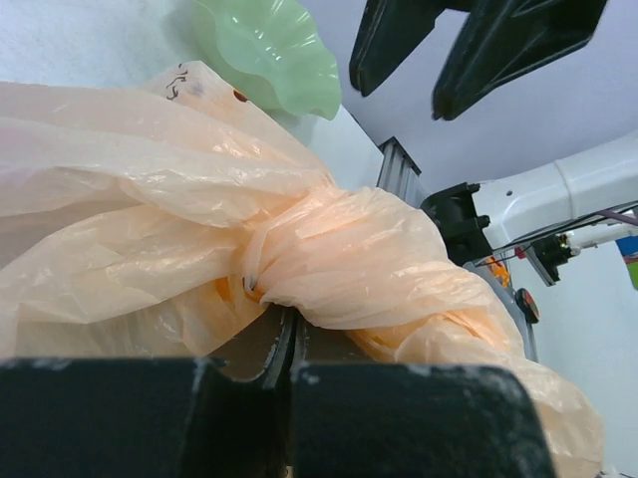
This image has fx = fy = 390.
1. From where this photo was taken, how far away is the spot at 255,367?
7.1 cm.
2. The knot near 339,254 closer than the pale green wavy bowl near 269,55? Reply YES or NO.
YES.
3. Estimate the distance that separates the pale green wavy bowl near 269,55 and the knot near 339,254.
49.1 cm.
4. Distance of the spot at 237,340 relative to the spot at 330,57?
51.2 cm.
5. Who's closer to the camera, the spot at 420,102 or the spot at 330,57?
The spot at 330,57.
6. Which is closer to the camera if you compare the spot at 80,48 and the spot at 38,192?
The spot at 38,192.
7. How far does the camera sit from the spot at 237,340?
8.9 cm.
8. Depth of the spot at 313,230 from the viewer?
10.7 cm.
